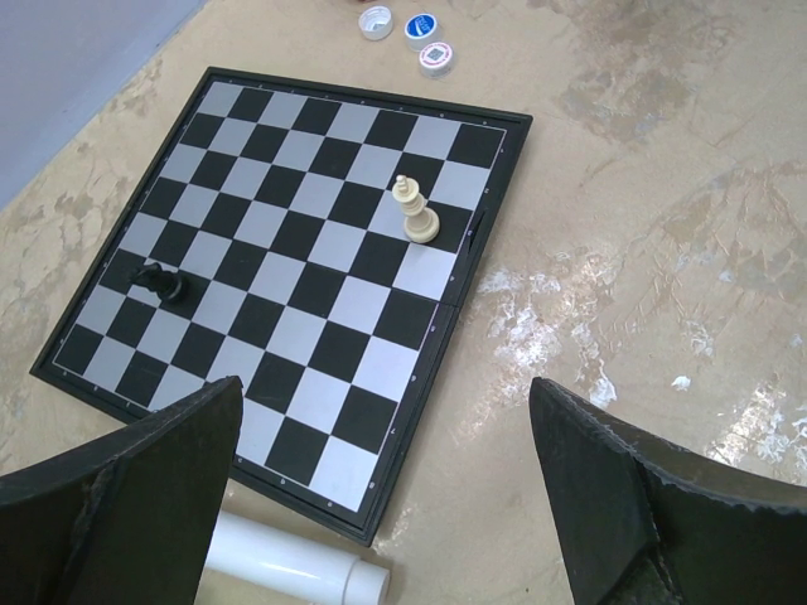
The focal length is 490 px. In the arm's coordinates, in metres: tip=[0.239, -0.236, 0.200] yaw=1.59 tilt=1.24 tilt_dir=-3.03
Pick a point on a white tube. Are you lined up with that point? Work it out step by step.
White tube: at (275, 560)
Going straight down, the gripper lands at: (471, 449)
Gap right in the picture ≈ -0.116 m
Gap up in the picture ≈ -0.064 m
Picture right, in the arm's axes = (cos(yaw), sin(yaw)) = (cos(1.59), sin(1.59)) = (-0.019, 1.000)
Picture up, in the arm's axes = (-sin(yaw), cos(yaw)) = (-1.000, -0.019)
Move = gap right × picture right + gap up × picture up = -0.116 × (-0.019, 1.000) + (-0.064) × (-1.000, -0.019) = (0.066, -0.115) m
New position = tip + move = (0.239, -0.236) + (0.066, -0.115) = (0.305, -0.351) m
Length of the move = √(0.066² + (-0.115)²) = 0.133 m
Lined up (within 0.02 m)? 0.133 ≥ 0.02, so no
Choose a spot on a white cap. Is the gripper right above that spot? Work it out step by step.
White cap: at (376, 19)
Going straight down, the gripper lands at: (471, 449)
Gap right in the picture ≈ -0.068 m
Gap up in the picture ≈ 0.386 m
Picture right, in the arm's axes = (cos(yaw), sin(yaw)) = (cos(1.59), sin(1.59)) = (-0.019, 1.000)
Picture up, in the arm's axes = (-sin(yaw), cos(yaw)) = (-1.000, -0.019)
Move = gap right × picture right + gap up × picture up = -0.068 × (-0.019, 1.000) + 0.386 × (-1.000, -0.019) = (-0.385, -0.075) m
New position = tip + move = (0.239, -0.236) + (-0.385, -0.075) = (-0.146, -0.311) m
Length of the move = √((-0.385)² + (-0.075)²) = 0.392 m
Lined up (within 0.02 m)? 0.392 ≥ 0.02, so no
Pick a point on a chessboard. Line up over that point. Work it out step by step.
Chessboard: at (312, 301)
Going straight down, the gripper lands at: (471, 449)
Gap right in the picture ≈ -0.106 m
Gap up in the picture ≈ 0.103 m
Picture right, in the arm's axes = (cos(yaw), sin(yaw)) = (cos(1.59), sin(1.59)) = (-0.019, 1.000)
Picture up, in the arm's axes = (-sin(yaw), cos(yaw)) = (-1.000, -0.019)
Move = gap right × picture right + gap up × picture up = -0.106 × (-0.019, 1.000) + 0.103 × (-1.000, -0.019) = (-0.101, -0.108) m
New position = tip + move = (0.239, -0.236) + (-0.101, -0.108) = (0.138, -0.344) m
Length of the move = √((-0.101)² + (-0.108)²) = 0.148 m
Lined up to begin with (within 0.02 m)? 0.148 ≥ 0.02, so no
